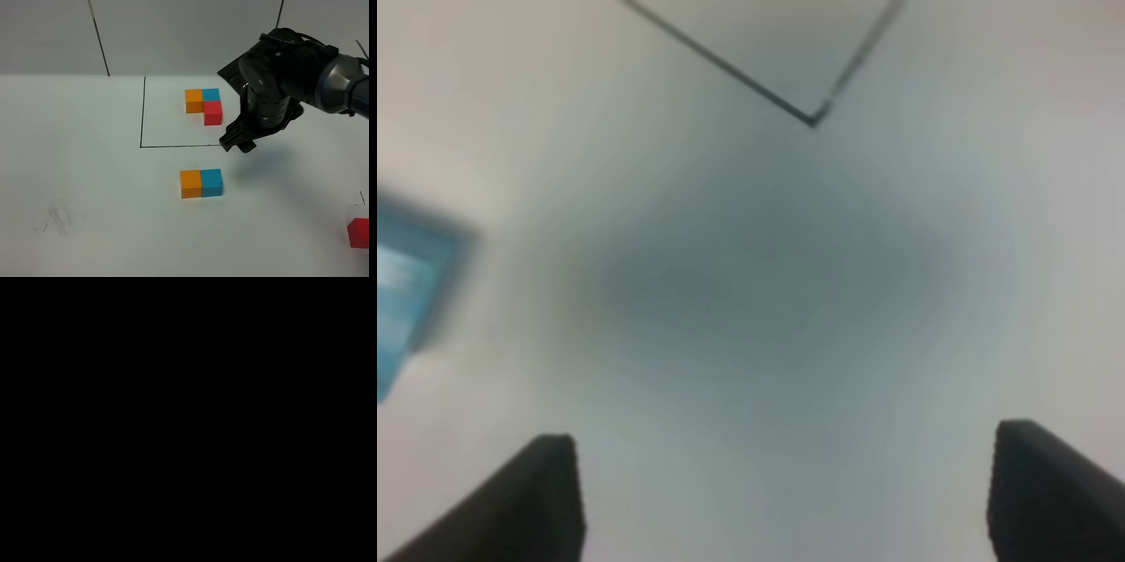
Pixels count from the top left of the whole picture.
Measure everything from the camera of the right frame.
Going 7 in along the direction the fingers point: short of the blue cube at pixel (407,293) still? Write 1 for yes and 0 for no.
0
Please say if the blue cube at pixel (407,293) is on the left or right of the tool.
left
